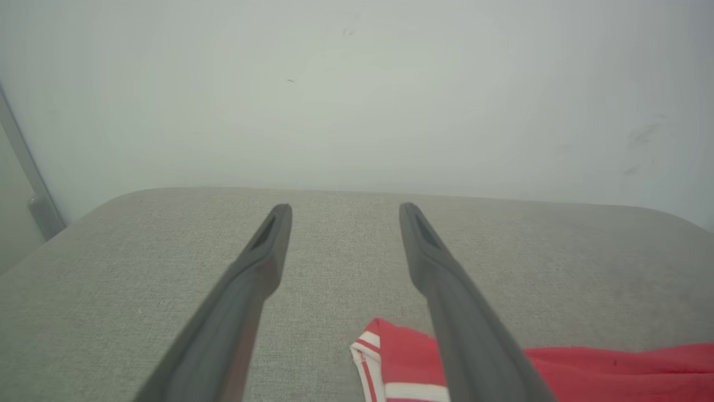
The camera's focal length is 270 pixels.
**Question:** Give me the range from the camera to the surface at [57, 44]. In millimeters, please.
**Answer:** 496 mm

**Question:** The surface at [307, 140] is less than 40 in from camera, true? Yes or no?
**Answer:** Yes

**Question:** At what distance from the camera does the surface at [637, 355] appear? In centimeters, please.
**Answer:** 22.5 cm

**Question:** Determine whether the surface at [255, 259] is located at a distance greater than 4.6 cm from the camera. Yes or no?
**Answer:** Yes

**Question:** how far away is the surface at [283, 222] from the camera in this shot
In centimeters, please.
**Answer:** 9.0 cm

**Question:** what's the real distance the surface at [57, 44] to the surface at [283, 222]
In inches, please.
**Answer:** 29.4 in

